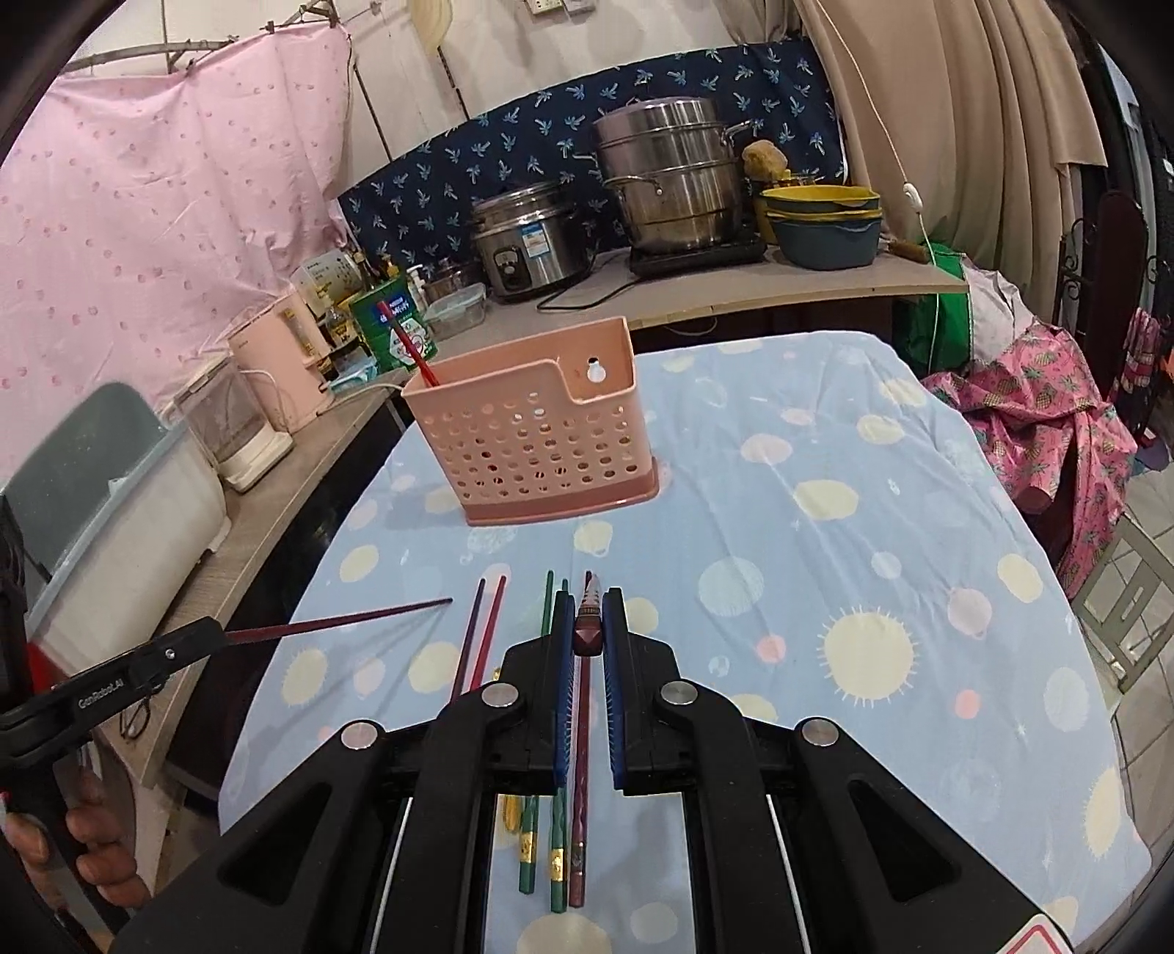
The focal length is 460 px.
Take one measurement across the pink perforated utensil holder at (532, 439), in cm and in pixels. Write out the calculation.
Physical span: about 15.8 cm
Edges: (511, 342), (550, 519)
Span in the image = sqrt((550 - 511)^2 + (519 - 342)^2) = 181 px
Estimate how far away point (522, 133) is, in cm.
91.0
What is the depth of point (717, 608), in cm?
28.8
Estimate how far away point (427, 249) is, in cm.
118.3
